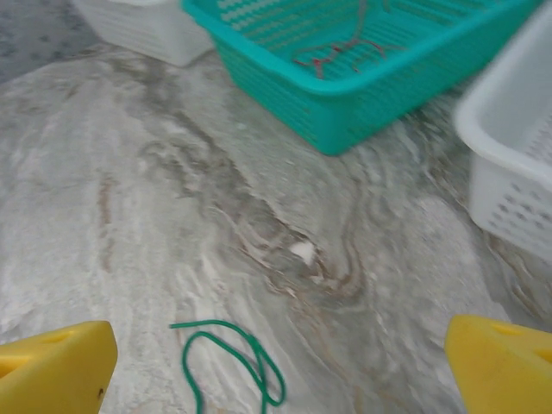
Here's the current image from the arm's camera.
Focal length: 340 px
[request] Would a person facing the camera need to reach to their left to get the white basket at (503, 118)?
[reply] Yes.
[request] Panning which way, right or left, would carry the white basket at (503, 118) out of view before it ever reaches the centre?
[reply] Left.
